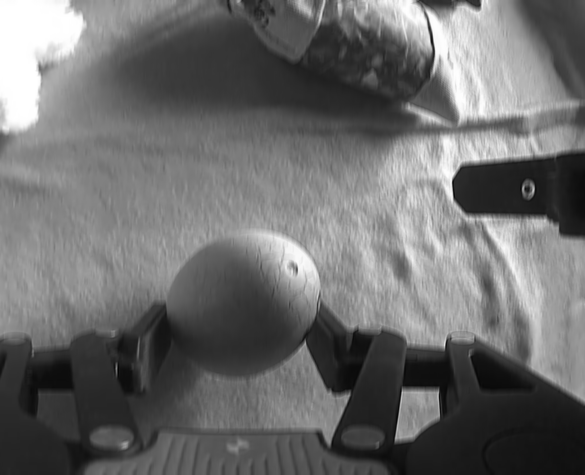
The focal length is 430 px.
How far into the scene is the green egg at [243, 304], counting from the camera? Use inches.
4.5
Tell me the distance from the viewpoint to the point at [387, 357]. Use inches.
3.7
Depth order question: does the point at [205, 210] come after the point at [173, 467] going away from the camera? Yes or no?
Yes.
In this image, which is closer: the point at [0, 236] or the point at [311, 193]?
point at [0, 236]
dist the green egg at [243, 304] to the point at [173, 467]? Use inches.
2.4
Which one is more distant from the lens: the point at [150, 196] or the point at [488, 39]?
point at [488, 39]
